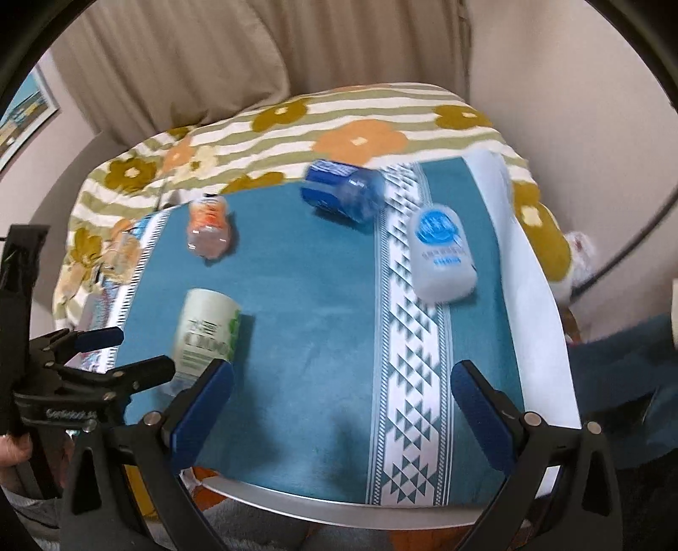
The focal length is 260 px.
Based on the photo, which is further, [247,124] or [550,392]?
[247,124]

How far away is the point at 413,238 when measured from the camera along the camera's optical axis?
22.4 centimetres

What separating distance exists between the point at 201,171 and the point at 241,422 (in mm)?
977

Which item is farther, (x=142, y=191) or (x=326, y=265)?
(x=142, y=191)

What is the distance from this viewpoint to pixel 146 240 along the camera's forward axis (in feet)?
1.31

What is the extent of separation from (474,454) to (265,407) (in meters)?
0.20

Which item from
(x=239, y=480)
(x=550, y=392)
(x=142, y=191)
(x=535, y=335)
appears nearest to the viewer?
(x=550, y=392)

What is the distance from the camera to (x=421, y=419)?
0.20 meters

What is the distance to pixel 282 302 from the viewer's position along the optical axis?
10.85 inches

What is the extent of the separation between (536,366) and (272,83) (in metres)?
1.42

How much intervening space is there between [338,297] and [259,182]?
0.60m

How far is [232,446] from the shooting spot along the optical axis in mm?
206

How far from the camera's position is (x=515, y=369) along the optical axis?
186 mm

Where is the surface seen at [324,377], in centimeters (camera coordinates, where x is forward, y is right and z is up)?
(22.9, -1.4, -8.1)

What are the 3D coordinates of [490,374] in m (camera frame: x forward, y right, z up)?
(0.196, 0.135, -0.077)

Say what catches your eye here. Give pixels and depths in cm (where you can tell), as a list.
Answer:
- white patterned band (407, 339)
- white cup (205, 328): 21.1 cm
- flowered striped blanket (339, 123): 77.5 cm

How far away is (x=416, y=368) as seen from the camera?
21.7 cm

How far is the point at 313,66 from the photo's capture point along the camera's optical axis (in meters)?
0.95
